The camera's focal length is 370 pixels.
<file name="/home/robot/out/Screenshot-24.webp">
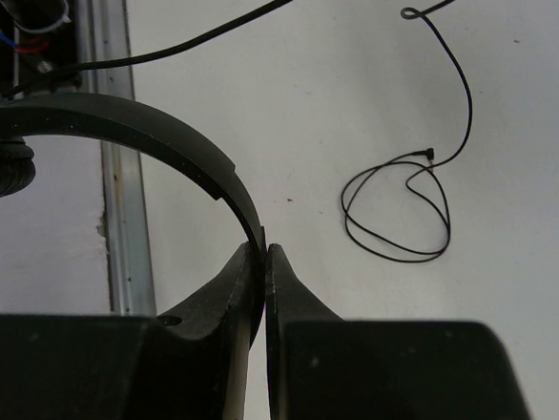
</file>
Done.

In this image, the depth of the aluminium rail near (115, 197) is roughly 39.5 centimetres.
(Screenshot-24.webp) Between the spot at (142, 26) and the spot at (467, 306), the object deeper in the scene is the spot at (142, 26).
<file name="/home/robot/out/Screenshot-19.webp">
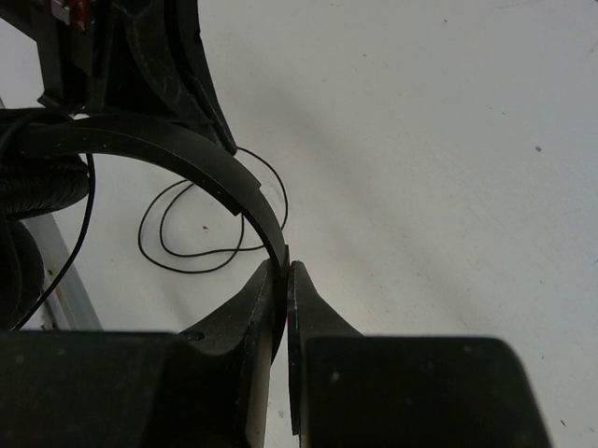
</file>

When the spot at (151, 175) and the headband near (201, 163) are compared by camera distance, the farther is the spot at (151, 175).
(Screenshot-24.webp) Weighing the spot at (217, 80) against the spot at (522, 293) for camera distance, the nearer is the spot at (522, 293).
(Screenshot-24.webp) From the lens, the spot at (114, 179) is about 40.2 centimetres away.
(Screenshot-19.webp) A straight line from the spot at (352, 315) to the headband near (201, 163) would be 26.7 centimetres long.
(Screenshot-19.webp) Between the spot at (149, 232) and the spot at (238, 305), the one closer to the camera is the spot at (238, 305).
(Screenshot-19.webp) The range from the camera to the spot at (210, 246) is 37.8 centimetres.
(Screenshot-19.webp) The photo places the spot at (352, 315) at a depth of 34.4 centimetres.
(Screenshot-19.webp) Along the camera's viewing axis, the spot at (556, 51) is 43.7 centimetres out.
